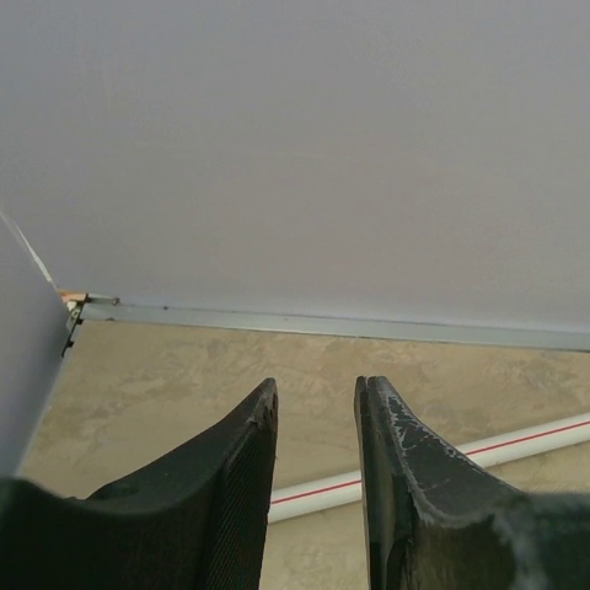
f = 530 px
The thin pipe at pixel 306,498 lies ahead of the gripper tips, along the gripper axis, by 10 cm.
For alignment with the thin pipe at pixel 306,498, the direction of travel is left.
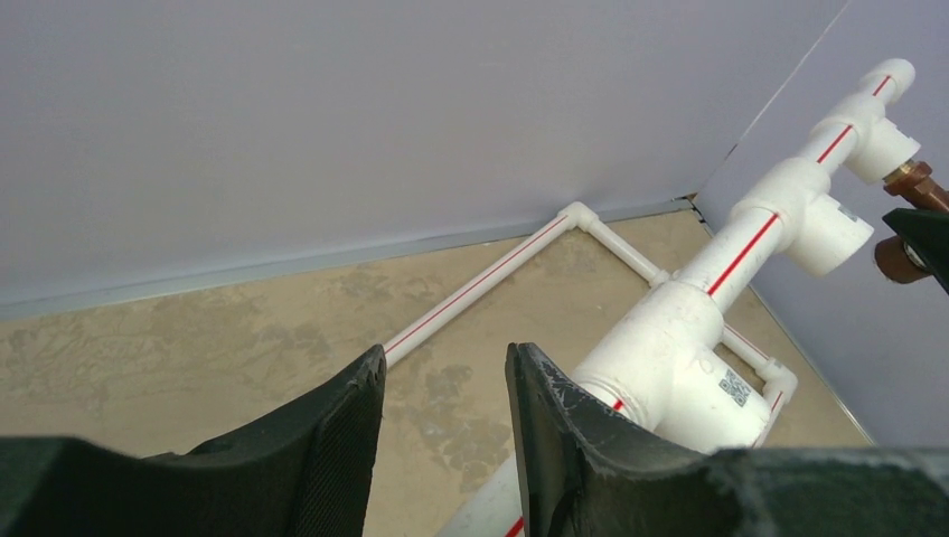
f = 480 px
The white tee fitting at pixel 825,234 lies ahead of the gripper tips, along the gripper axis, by 10 cm.
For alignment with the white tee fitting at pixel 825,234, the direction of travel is right.
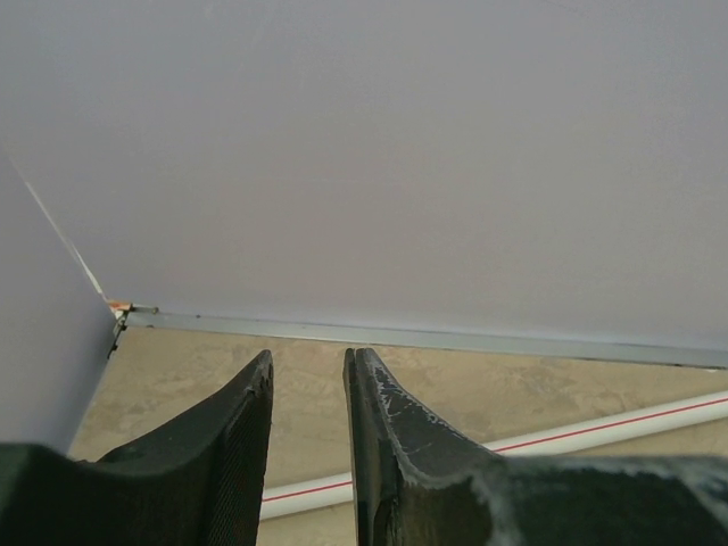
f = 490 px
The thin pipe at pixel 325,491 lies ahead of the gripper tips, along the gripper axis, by 8 cm.
